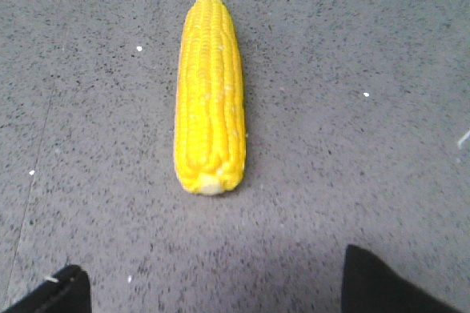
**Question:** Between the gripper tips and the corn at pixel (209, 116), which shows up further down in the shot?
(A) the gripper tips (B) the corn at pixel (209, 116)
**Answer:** (A)

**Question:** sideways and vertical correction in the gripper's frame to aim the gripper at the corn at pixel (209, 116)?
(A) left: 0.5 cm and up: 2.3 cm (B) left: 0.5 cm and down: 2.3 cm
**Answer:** (A)

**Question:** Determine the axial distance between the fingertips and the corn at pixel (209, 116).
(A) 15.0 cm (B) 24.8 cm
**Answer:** (A)

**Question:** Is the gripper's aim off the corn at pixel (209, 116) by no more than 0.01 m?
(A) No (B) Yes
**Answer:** (A)

